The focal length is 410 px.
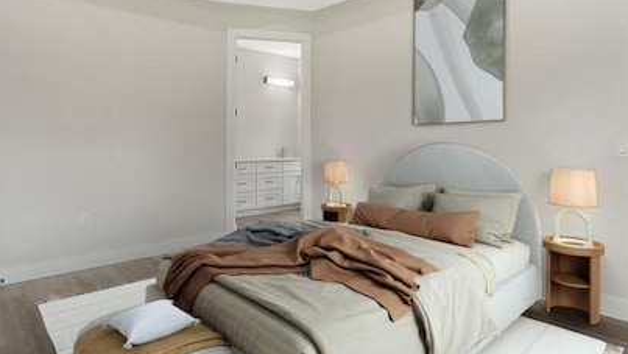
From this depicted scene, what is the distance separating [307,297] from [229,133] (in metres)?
3.29

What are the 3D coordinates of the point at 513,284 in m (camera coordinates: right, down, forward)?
(1.25, 0.66, 2.60)

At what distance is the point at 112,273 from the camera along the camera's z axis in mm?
3790

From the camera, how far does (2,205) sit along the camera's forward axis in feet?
11.4

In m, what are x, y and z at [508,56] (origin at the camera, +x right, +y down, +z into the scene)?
(1.55, -0.96, 3.16)

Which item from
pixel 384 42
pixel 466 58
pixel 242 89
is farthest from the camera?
pixel 242 89

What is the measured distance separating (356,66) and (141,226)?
280 cm

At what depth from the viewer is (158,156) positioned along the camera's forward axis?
169 inches

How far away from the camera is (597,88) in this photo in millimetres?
2743

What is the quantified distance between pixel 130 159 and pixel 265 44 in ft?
11.3

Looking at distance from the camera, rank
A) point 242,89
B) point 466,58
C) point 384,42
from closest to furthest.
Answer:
point 466,58 → point 384,42 → point 242,89

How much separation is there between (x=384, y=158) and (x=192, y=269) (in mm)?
2533

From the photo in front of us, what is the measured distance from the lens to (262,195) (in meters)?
6.60

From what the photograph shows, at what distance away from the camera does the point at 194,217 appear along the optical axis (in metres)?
4.60

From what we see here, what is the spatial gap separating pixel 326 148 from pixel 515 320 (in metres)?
2.68

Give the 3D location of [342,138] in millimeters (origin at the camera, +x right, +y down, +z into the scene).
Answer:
(317, -452, 4588)

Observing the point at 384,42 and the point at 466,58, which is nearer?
the point at 466,58

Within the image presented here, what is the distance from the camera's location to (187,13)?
4326 mm

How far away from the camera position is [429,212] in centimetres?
311

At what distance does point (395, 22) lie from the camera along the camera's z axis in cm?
395

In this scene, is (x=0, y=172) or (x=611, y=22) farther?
(x=0, y=172)

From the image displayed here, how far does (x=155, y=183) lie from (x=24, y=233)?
3.84 feet
